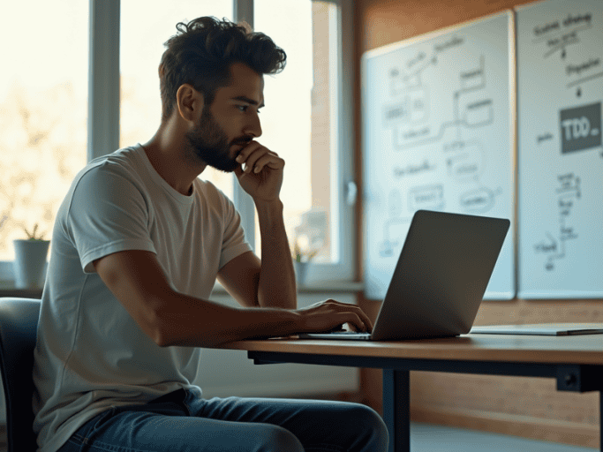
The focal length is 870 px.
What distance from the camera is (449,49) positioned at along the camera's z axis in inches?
180

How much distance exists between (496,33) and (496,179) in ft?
2.40

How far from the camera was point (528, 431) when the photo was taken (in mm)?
4051

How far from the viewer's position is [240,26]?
1818mm

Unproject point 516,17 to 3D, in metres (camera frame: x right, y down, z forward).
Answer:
(1.05, -1.02, 4.18)

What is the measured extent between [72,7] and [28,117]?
611mm

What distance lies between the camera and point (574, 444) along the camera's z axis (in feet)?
12.5

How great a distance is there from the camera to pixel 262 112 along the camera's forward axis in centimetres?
485

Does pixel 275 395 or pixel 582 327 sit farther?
pixel 275 395

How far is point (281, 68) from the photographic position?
1885mm

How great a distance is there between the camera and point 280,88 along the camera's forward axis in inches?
198

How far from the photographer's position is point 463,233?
4.68 feet

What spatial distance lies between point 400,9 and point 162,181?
3505 mm

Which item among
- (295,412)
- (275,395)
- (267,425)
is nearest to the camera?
(267,425)

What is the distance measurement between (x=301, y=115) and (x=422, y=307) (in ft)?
12.4

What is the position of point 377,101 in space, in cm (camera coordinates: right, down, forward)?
(44, -73, 506)

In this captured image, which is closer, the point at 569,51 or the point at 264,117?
the point at 569,51

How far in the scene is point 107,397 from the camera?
61.3 inches

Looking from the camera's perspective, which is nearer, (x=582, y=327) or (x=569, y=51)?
(x=582, y=327)

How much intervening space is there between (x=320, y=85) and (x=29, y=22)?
1674 mm

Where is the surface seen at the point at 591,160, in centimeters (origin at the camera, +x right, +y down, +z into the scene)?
(130, -29, 379)

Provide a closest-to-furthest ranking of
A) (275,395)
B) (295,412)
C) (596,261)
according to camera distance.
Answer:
(295,412) → (596,261) → (275,395)

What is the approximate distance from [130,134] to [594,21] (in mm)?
2364
